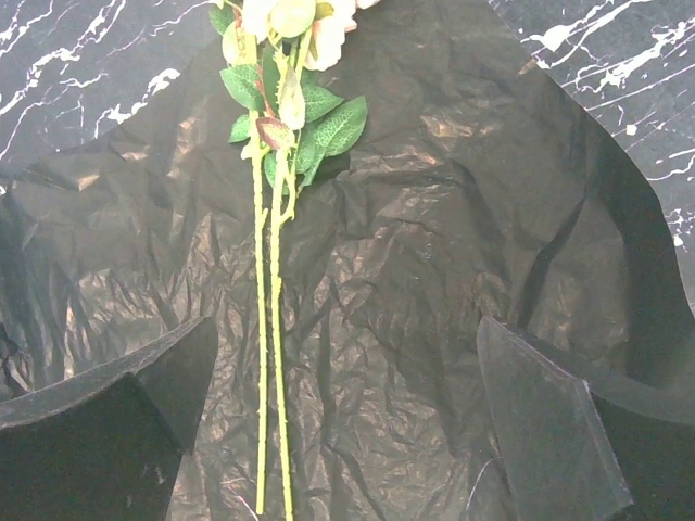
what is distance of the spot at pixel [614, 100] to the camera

303 mm

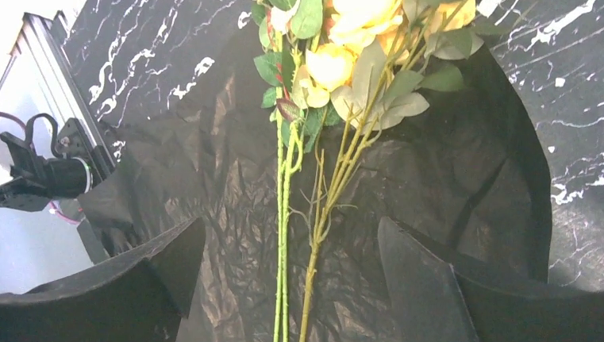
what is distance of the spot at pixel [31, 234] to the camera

624 mm

